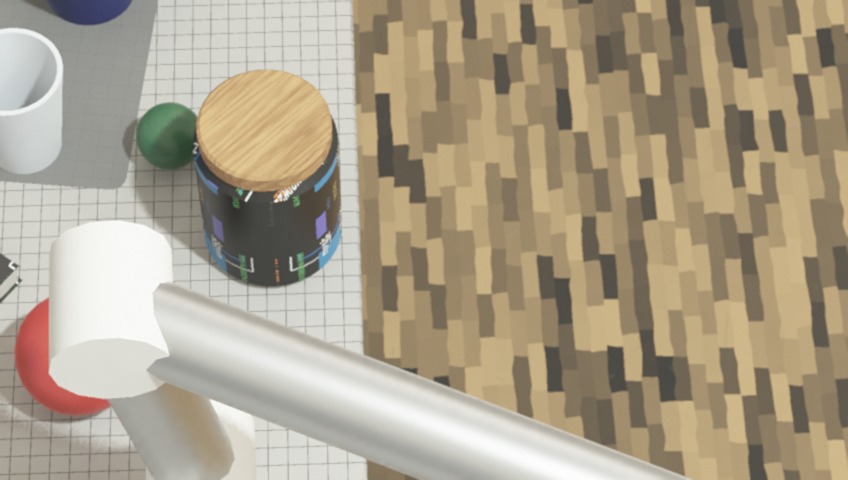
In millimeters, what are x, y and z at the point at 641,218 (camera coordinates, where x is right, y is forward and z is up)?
(218, 2616, 22)

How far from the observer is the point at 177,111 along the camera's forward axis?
1.632 m

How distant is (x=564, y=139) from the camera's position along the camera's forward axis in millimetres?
2666

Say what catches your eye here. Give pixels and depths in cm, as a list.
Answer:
- jar (268,177): 151.1 cm

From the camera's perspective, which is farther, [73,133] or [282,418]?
[73,133]

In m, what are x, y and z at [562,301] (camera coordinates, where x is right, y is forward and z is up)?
(0.136, 2.565, -0.060)

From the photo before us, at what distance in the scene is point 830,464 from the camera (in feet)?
8.109

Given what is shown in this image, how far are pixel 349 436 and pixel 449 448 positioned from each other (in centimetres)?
4.9

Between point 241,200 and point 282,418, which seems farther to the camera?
point 241,200

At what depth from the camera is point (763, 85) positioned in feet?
8.864

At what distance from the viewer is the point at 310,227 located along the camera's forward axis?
5.132 feet

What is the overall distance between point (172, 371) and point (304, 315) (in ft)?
1.129

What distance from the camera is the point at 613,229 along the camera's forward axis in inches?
102.71

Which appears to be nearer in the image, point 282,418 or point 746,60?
point 282,418

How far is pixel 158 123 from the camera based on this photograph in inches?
64.03

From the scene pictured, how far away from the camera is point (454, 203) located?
262.5 centimetres

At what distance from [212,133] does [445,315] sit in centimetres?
104.9

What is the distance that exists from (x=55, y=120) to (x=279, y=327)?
406 mm
